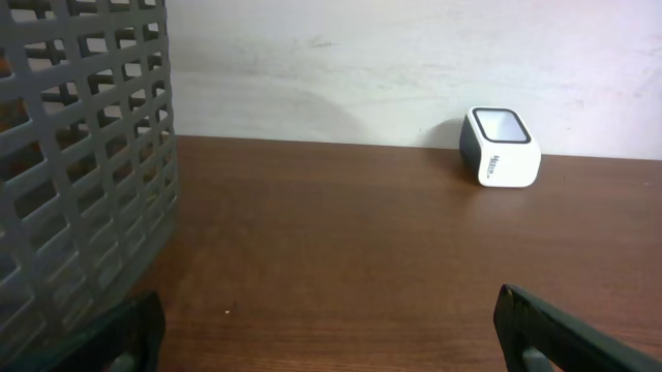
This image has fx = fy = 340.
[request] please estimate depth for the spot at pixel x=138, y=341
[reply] 8.6cm
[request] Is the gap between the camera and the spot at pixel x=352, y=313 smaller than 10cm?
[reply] No
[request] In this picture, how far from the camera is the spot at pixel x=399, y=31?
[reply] 53.7cm
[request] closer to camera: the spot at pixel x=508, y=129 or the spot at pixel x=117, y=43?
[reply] The spot at pixel x=117, y=43
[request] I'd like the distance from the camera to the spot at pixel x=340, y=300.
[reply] 31.5cm
